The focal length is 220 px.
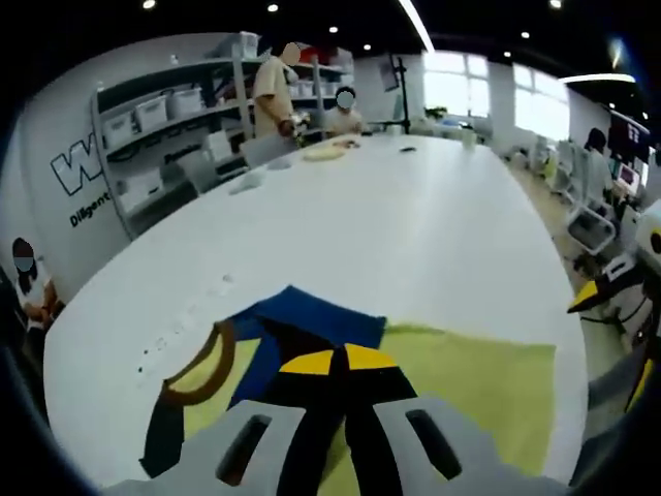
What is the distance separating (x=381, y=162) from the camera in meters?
0.82

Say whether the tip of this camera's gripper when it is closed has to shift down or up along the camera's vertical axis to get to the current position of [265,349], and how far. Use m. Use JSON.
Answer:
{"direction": "down", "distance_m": 0.067}

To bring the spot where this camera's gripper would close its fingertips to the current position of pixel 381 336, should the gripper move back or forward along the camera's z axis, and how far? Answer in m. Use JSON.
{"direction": "forward", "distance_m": 0.106}

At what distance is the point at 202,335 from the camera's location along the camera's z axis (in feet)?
0.81

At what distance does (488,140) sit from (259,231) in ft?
18.20

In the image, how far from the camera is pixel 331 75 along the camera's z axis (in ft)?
11.04

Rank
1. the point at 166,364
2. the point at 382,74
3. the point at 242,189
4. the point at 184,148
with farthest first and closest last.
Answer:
the point at 184,148, the point at 382,74, the point at 242,189, the point at 166,364

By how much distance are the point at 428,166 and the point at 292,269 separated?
0.67 metres

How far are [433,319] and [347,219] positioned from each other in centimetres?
28.3

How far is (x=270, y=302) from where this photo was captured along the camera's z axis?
0.935 ft

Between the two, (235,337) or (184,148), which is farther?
(184,148)

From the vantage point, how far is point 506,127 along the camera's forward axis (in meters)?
3.30

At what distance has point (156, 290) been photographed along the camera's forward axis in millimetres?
326

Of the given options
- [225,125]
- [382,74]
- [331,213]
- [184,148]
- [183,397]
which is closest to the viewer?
[183,397]

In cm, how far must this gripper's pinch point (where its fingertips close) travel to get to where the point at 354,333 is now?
12.0

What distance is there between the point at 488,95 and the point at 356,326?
18.857 feet

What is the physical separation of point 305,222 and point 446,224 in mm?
298

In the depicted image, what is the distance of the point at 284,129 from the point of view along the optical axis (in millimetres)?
1157

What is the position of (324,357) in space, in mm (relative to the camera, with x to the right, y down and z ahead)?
(-5, 52, 95)

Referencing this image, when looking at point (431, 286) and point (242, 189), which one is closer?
point (431, 286)

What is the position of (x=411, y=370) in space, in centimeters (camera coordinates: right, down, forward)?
(7.8, 12.6, 19.1)

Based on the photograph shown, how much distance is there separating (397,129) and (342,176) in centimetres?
114.6

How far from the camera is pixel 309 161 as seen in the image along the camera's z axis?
0.95 m

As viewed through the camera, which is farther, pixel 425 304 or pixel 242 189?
pixel 242 189

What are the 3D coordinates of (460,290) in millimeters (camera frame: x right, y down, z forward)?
(173, 60, 267)

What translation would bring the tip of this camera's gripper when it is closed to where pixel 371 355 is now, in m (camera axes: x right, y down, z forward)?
(0.019, 0.000, -0.031)

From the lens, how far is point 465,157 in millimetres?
888
